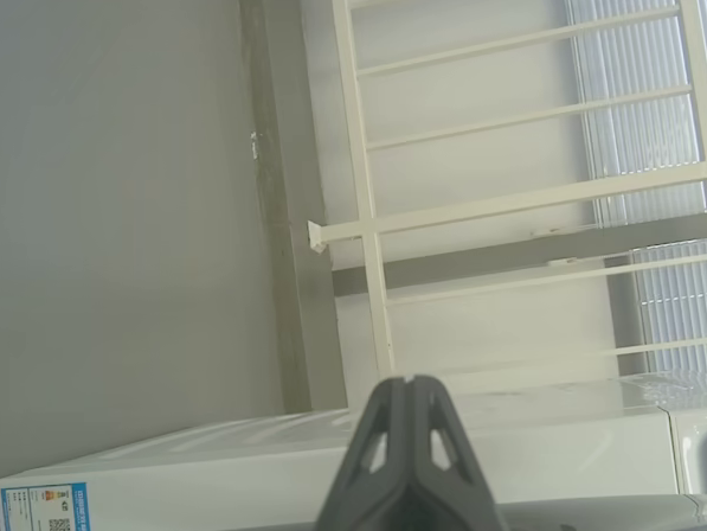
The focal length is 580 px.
The distance from the camera to the point at (236, 50) is forty-seven inches.
Along the camera's viewing axis, the point at (263, 294) is forty-five inches out.
In this image, the point at (654, 236) is behind the point at (268, 485) by roughly twenty-eight inches.
From where the picture was taken, the point at (21, 16) is about thirty inches away.
The point at (181, 356) is at a depth of thirty-five inches.
Between the point at (181, 356) and the point at (236, 50), the distance is twenty-five inches.
From where the picture was taken, the point at (204, 504) is about twenty-two inches away.
